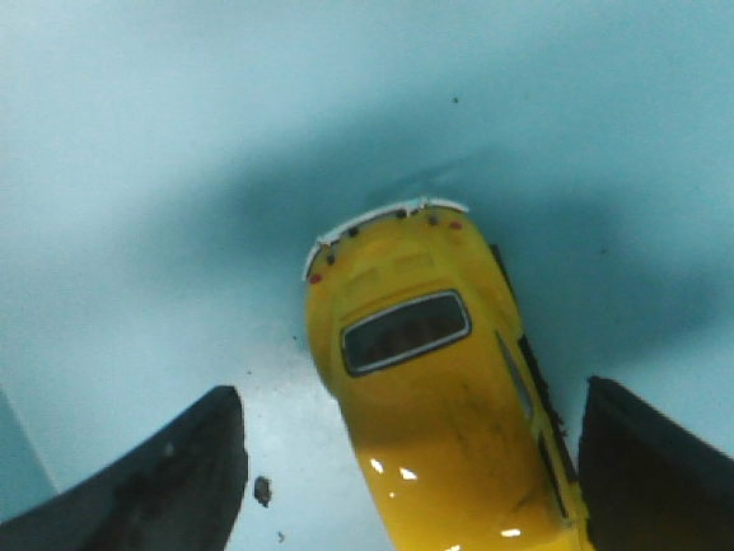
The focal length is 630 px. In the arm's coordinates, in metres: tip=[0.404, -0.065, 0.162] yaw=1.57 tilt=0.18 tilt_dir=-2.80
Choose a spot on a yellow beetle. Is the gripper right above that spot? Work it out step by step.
Yellow beetle: at (425, 362)
Where the gripper would land: (405, 458)
Gap right in the image ≈ 0.003 m
Gap up in the image ≈ 0.019 m
Image right, in the arm's axes = (cos(yaw), sin(yaw)) = (cos(1.57), sin(1.57)) = (0.001, 1.000)
Image up, in the arm's axes = (-sin(yaw), cos(yaw)) = (-1.000, 0.001)
Move = gap right × image right + gap up × image up = 0.003 × (0.001, 1.000) + 0.019 × (-1.000, 0.001) = (-0.019, 0.003) m
New position = tip + move = (0.404, -0.065) + (-0.019, 0.003) = (0.385, -0.062) m
Length of the move = √((-0.019)² + 0.003²) = 0.019 m
Lined up (within 0.02 m)? 0.019 < 0.02, so yes
